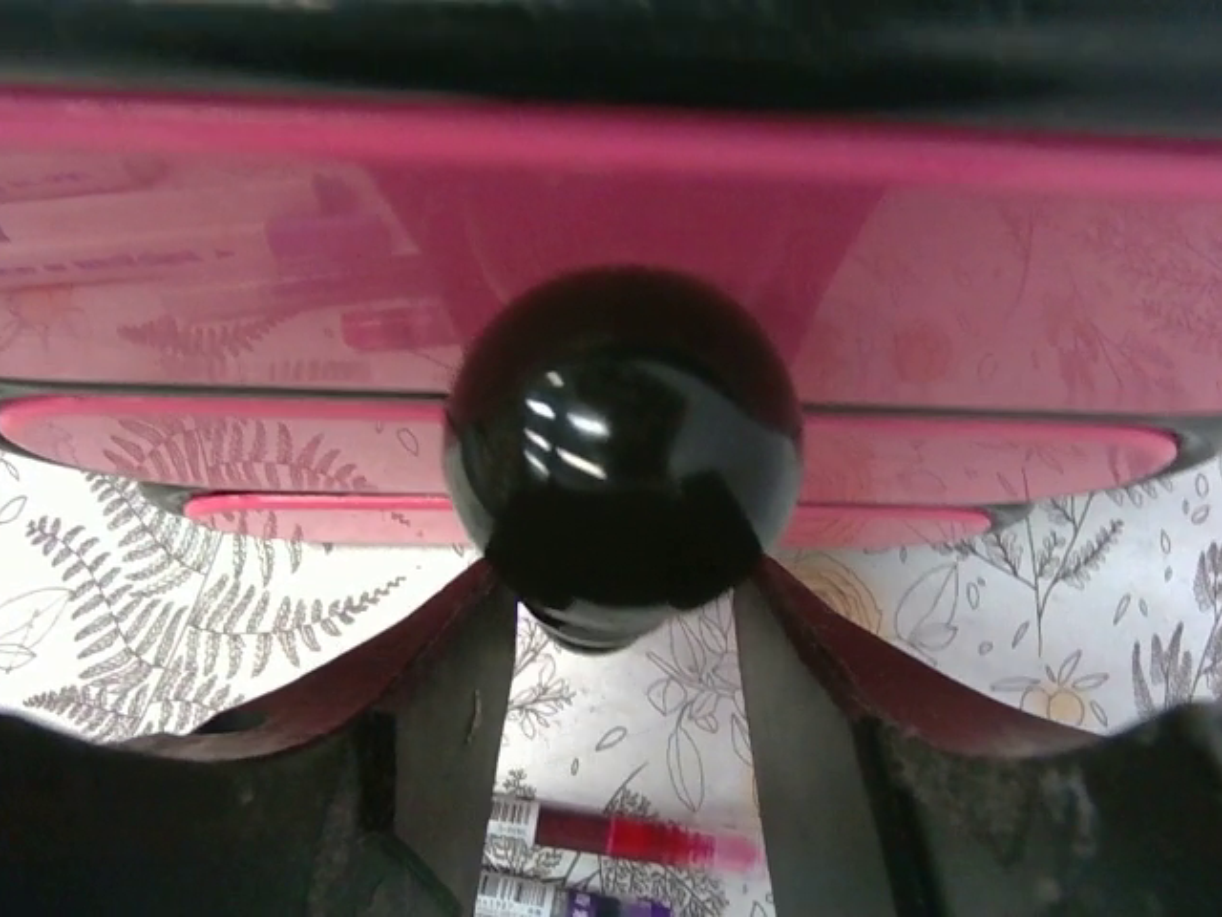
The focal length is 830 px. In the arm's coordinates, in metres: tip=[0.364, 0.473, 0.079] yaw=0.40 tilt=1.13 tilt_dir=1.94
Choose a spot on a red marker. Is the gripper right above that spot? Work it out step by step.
Red marker: at (589, 831)
Where the gripper would land: (623, 569)
Offset right in the image ≈ -0.005 m
Offset up in the image ≈ -0.055 m
Image right, in the arm's axes = (cos(yaw), sin(yaw)) = (cos(0.40), sin(0.40)) = (0.921, 0.389)
Image up, in the arm's axes = (-sin(yaw), cos(yaw)) = (-0.389, 0.921)
Move = offset right · image right + offset up · image up = -0.005 · (0.921, 0.389) + (-0.055) · (-0.389, 0.921) = (0.017, -0.053) m
New position = tip + move = (0.364, 0.473) + (0.017, -0.053) = (0.381, 0.420) m
Length of the move = √(0.017² + (-0.053)²) = 0.056 m
Lined up (within 0.02 m)? 0.056 ≥ 0.02, so no
